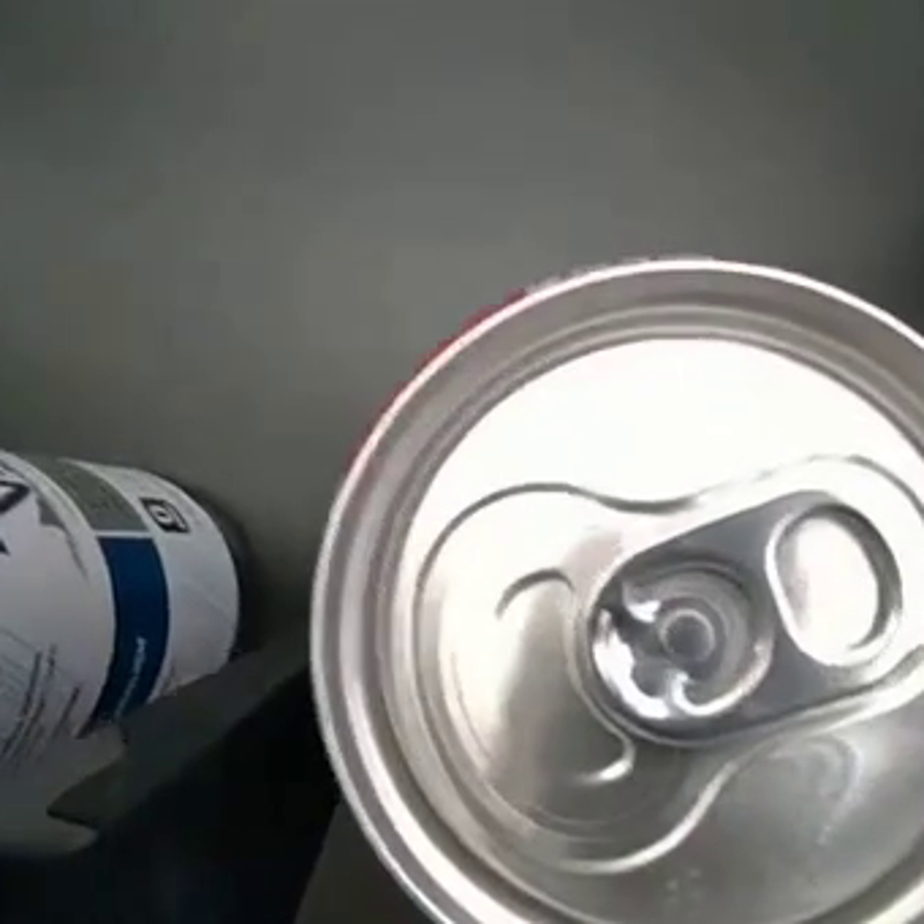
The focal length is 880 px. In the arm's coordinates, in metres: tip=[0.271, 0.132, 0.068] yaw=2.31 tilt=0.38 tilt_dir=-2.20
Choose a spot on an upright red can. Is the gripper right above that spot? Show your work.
Upright red can: at (691, 626)
Where the gripper would land: (657, 641)
Gap right in the picture ~ 0.002 m
Gap up in the picture ~ 0.007 m
Picture right, in the arm's axes = (cos(yaw), sin(yaw)) = (cos(2.31), sin(2.31)) = (-0.674, 0.739)
Picture up, in the arm's axes = (-sin(yaw), cos(yaw)) = (-0.739, -0.674)
Move = gap right * picture right + gap up * picture up = 0.002 * (-0.674, 0.739) + 0.007 * (-0.739, -0.674) = (-0.007, -0.003) m
Target = tip + move = (0.271, 0.132) + (-0.007, -0.003) = (0.264, 0.129) m
Distance to move = sqrt((-0.007)**2 + (-0.003)**2) = 0.008 m
Lined up (within 0.02 m)? 0.008 < 0.02, so yes
